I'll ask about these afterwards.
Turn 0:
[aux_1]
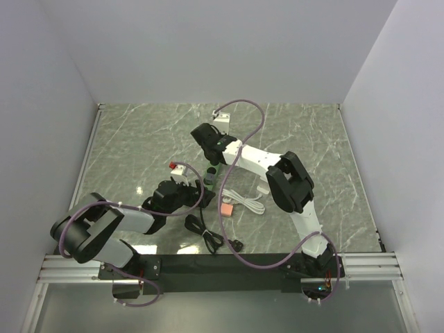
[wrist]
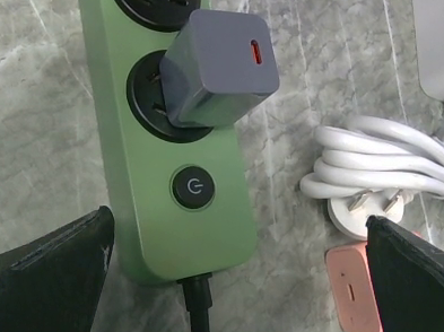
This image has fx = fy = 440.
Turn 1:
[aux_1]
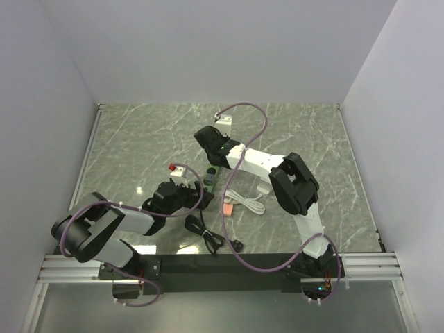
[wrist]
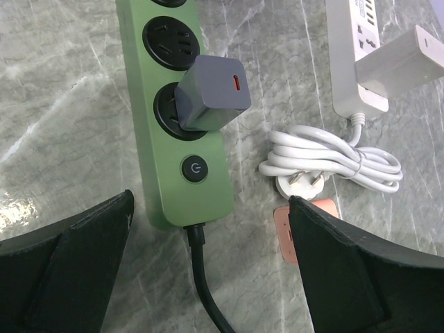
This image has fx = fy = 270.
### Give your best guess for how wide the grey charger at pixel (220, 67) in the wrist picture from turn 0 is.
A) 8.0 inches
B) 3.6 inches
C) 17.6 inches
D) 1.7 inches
D

